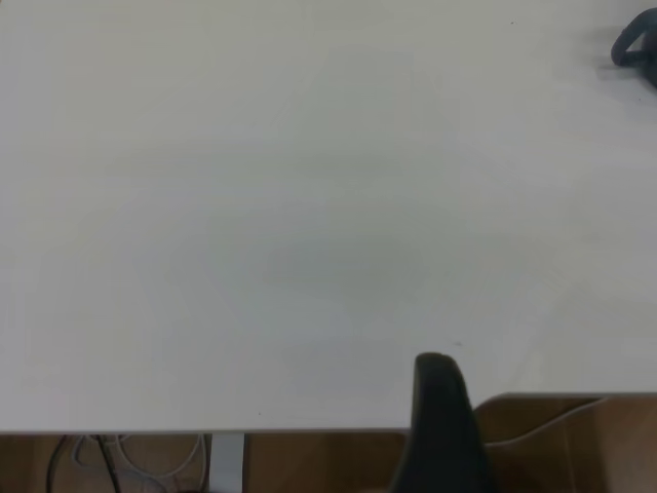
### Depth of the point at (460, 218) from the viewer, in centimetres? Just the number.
52

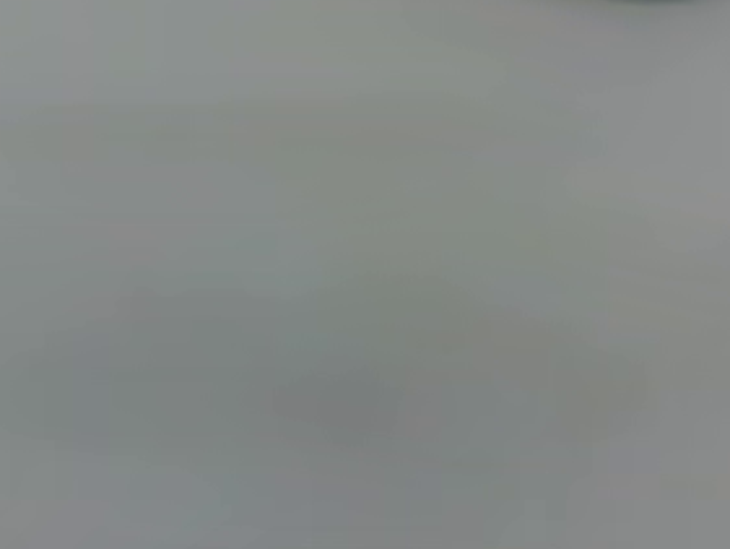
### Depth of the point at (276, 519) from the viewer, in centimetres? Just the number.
49

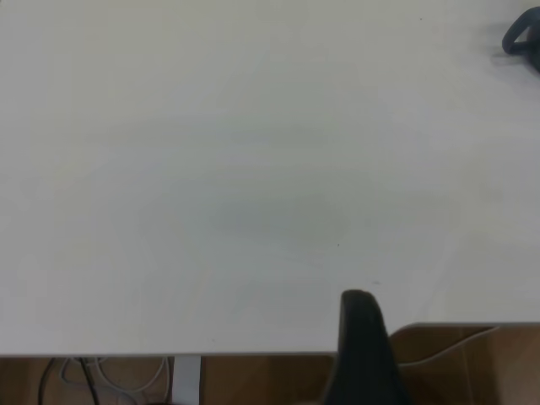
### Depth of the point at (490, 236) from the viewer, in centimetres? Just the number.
50

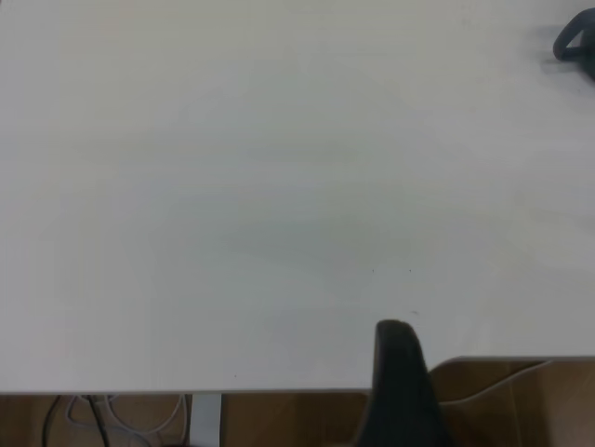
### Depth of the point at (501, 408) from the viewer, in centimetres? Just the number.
126

